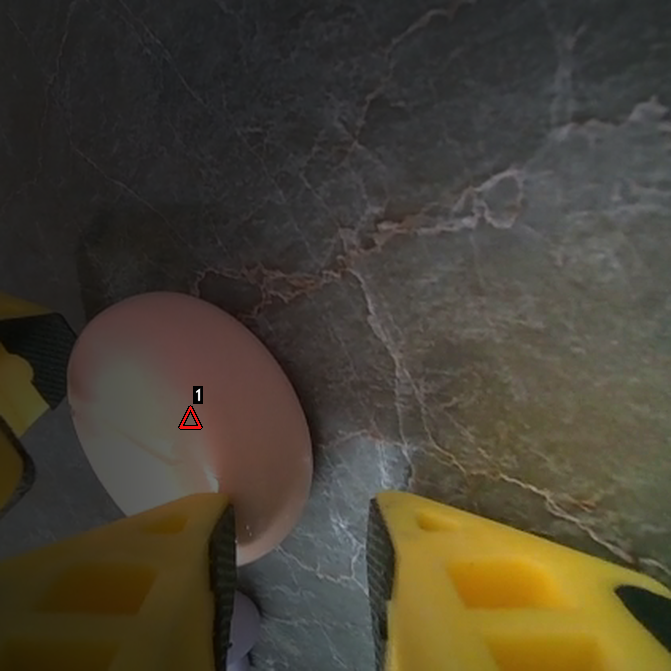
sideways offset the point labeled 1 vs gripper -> Left by 0.017 meters
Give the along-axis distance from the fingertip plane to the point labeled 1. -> 0.008 meters
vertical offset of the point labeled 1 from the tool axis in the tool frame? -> Up by 0.013 meters
